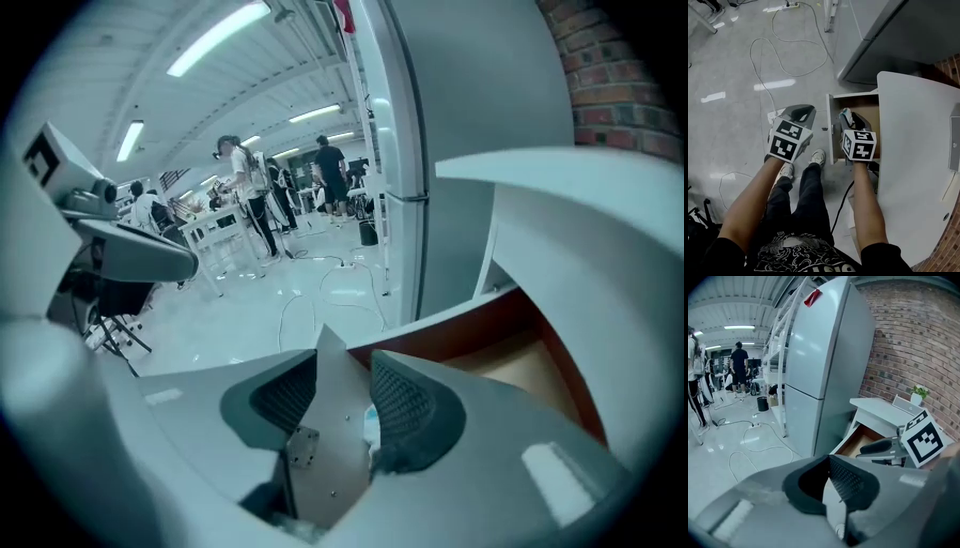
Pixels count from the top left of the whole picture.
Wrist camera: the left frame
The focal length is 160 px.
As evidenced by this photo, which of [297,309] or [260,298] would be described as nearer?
[297,309]

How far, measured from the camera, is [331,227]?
2739 mm

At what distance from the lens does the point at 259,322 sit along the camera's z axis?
1.028 m

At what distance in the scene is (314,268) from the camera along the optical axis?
1.573m

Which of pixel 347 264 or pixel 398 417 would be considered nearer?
pixel 398 417

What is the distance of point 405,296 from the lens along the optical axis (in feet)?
1.392

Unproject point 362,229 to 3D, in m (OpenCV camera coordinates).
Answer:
(0.187, -0.481, 1.783)

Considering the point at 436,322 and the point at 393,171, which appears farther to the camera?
the point at 393,171

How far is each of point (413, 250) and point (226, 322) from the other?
1.387 meters

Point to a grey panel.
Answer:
(327,429)

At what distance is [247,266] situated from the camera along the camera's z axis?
191.1 cm

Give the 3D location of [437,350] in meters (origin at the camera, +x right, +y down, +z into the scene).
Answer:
(0.134, 0.116, 0.204)

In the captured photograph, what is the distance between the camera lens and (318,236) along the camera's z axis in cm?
246.9

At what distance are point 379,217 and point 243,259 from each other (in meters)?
2.215

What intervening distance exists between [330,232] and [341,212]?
2.478 feet

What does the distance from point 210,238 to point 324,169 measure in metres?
2.062

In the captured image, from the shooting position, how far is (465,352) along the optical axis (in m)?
0.197

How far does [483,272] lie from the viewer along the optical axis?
0.155m
